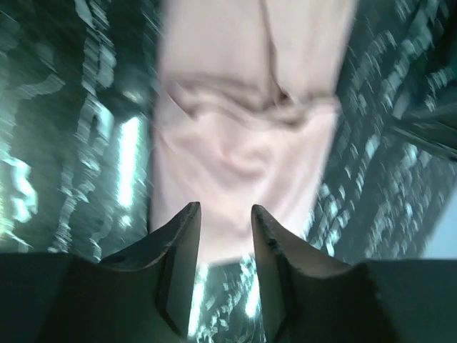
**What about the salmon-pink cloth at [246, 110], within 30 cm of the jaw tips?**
yes

